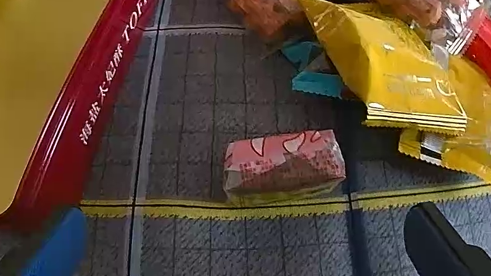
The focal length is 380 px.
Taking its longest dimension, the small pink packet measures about 50 mm.
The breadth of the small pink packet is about 27 mm.
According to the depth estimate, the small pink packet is 151 mm from the camera.
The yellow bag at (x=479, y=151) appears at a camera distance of 171 mm.
